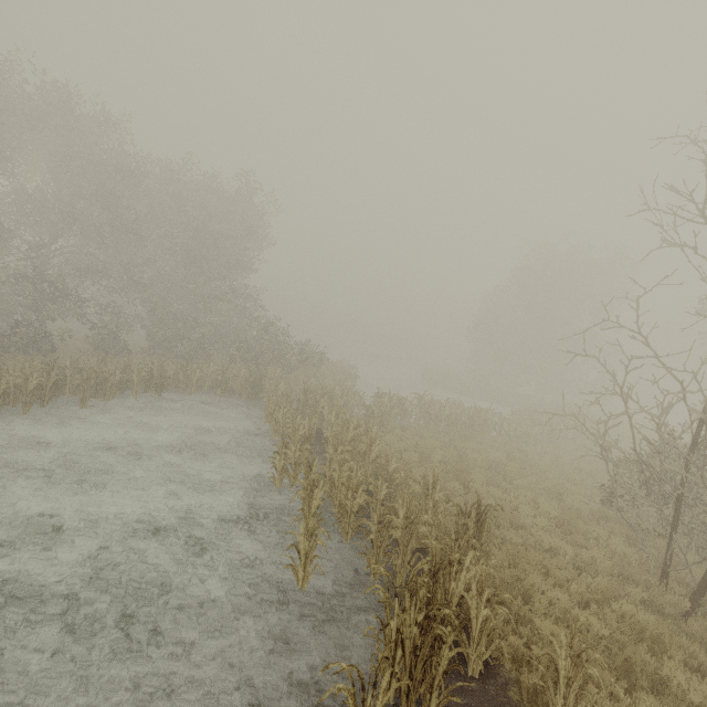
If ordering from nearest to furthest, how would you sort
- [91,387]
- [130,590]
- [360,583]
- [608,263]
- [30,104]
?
[130,590]
[360,583]
[91,387]
[30,104]
[608,263]

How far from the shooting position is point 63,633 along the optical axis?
16.7 ft

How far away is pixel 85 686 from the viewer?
4445 millimetres

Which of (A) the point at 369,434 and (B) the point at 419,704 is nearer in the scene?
(B) the point at 419,704

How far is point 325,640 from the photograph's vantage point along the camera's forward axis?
5594 mm

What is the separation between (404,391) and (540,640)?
28.5 m

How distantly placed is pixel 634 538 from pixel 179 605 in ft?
38.1

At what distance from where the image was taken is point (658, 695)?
549 cm

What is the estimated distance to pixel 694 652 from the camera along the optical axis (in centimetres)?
608

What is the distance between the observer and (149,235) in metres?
26.1

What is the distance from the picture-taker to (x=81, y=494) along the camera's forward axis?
852cm

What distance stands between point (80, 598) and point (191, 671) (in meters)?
2.40

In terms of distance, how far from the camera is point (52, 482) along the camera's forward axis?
29.0 feet

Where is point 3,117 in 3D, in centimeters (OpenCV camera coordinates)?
(-2037, -1374, 2059)

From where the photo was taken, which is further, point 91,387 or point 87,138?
point 87,138

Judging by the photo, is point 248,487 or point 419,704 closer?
point 419,704

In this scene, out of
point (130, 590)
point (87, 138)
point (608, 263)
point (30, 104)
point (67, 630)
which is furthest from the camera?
point (608, 263)

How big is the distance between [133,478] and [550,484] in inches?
528

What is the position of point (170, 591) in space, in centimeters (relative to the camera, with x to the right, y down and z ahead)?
(-316, 411, 611)

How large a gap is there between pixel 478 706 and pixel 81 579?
260 inches
